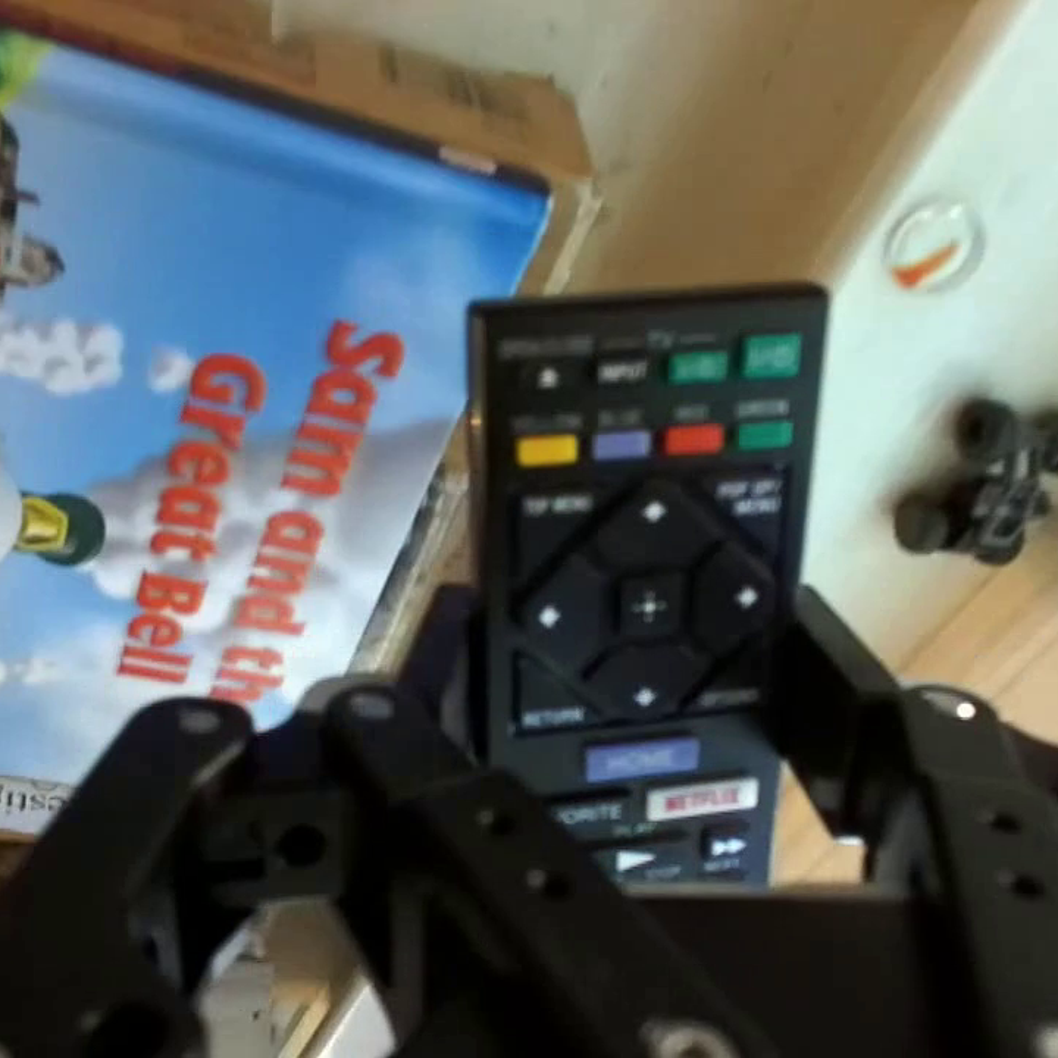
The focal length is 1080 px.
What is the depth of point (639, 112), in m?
0.251
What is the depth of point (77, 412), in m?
0.220
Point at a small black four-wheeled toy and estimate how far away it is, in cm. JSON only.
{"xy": [999, 478], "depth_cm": 22.6}
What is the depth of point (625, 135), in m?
0.254
